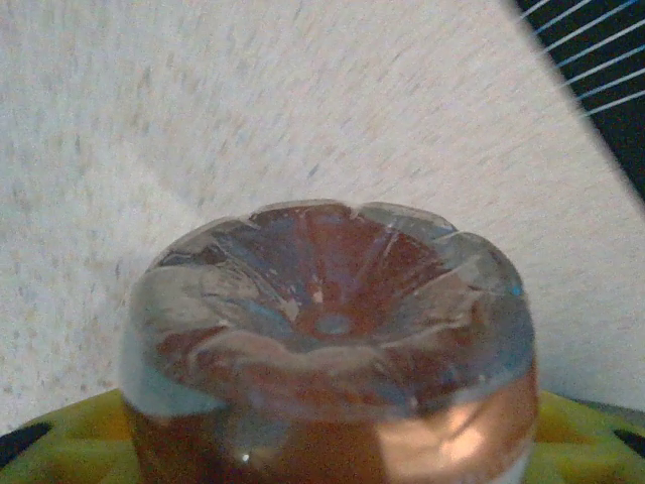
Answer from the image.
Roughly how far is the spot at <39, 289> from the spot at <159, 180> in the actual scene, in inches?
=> 2.9
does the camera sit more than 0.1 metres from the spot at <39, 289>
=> yep
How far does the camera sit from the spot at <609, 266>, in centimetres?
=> 36.1
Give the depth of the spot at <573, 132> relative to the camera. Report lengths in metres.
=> 0.353
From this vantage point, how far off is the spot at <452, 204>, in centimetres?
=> 28.4
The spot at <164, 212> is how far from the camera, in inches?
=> 7.9
